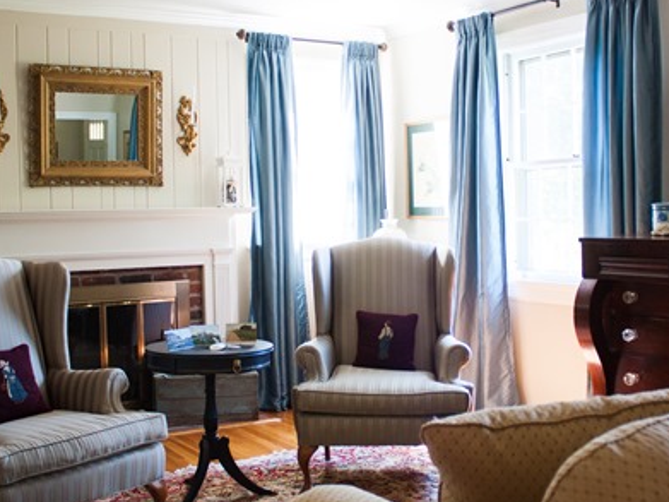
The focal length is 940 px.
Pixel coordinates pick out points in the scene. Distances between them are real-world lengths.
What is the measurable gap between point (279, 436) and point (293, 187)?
5.36 feet

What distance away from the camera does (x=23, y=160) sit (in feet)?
17.6

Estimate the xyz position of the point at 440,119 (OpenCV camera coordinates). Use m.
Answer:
(0.68, -0.85, 6.01)

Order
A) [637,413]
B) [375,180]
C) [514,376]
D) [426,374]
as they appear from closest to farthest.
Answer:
[637,413], [426,374], [514,376], [375,180]

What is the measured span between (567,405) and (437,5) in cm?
454

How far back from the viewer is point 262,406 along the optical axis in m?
5.91

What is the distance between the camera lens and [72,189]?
18.0 ft

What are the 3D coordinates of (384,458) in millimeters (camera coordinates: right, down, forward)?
(247, 1032, 4624)

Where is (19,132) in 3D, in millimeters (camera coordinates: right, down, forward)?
(-1768, -662, 5345)

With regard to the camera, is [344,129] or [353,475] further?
[344,129]

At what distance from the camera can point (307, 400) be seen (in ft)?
13.3

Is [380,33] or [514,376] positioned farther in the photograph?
[380,33]

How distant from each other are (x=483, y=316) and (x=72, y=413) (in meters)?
2.54

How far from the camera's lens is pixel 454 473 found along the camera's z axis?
57.9 inches

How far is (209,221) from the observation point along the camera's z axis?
19.0 feet

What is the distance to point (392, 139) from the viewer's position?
21.1 ft

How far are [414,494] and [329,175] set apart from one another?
2837 mm

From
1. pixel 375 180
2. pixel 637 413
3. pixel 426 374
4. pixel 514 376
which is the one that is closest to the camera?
pixel 637 413

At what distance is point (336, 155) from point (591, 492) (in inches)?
210

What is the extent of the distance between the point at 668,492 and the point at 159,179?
16.0 ft

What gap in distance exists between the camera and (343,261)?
4.86 metres

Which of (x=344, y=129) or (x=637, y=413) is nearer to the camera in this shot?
(x=637, y=413)

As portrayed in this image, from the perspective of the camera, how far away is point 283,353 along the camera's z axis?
19.5 ft
